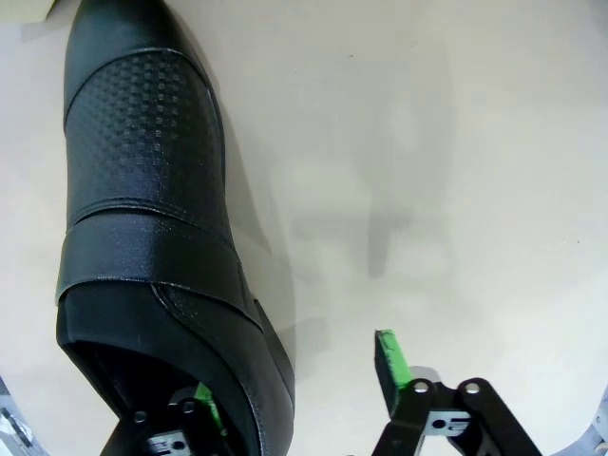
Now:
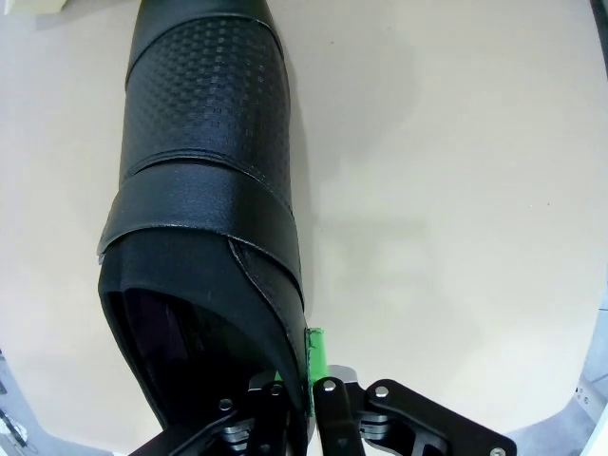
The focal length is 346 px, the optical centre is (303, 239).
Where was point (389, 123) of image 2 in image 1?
[416, 150]
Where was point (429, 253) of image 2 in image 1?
[454, 295]
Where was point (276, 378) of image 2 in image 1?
on the gripper
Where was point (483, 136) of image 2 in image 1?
[518, 165]
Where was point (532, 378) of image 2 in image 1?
[550, 414]
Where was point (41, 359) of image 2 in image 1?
[38, 386]
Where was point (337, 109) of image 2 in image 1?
[356, 134]
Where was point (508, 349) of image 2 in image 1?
[529, 388]
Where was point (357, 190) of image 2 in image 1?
[377, 227]
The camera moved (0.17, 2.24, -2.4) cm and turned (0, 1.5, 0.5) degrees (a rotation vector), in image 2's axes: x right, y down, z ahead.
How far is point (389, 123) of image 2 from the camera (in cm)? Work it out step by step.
Match in image 1: (416, 150)
Lens distortion: too large to triangulate
Estimated depth ≈ 19.1 cm
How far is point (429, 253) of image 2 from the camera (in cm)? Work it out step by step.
Match in image 1: (454, 295)
Lens distortion: too large to triangulate
Estimated depth ≈ 21.0 cm
